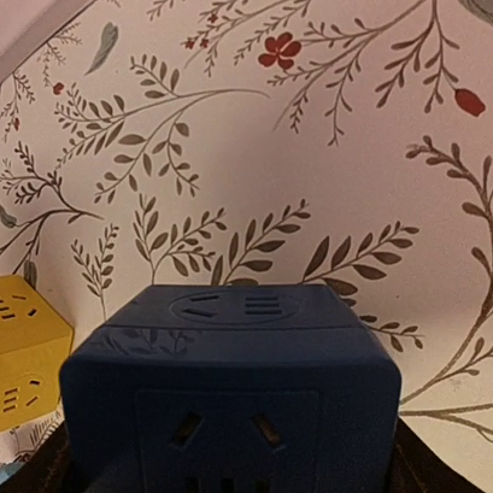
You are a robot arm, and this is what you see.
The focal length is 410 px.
Compute the x-y correction (gripper frame, no approach) needed to point the gripper at the dark blue cube. [m] Digits only. Positive means right and down. -> [-0.004, -0.034]
Checking: how far is the dark blue cube from my camera right now (m)? Digits only. -> 0.061
